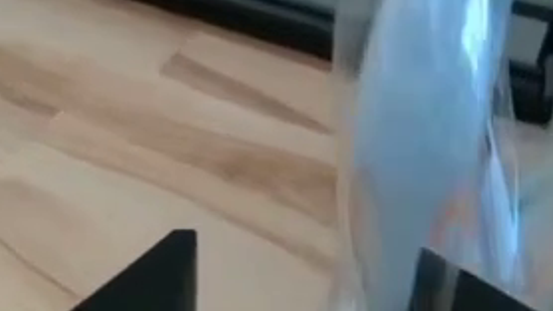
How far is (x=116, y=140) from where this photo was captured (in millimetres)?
305

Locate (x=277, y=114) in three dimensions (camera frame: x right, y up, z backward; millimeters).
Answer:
(0, 20, -317)

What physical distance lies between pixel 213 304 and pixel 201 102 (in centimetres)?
11.5

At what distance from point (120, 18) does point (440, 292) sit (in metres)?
0.328

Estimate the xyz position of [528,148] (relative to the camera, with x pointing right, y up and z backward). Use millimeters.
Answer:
(110, 3, -294)

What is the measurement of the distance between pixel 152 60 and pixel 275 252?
14.1 cm

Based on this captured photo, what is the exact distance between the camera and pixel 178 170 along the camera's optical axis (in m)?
0.292

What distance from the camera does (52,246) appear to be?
10.40 inches

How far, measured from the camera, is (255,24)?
355 mm

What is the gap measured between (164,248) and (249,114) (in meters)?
0.223

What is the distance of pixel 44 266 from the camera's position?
0.257m

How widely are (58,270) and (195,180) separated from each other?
0.071 meters

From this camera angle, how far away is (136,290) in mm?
80

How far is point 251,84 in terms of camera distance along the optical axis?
333 millimetres

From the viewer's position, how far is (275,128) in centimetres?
31.1

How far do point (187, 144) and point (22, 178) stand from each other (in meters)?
0.078

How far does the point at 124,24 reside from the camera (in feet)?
1.213

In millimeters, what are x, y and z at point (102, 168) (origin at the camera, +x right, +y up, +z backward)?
(-81, -6, -293)
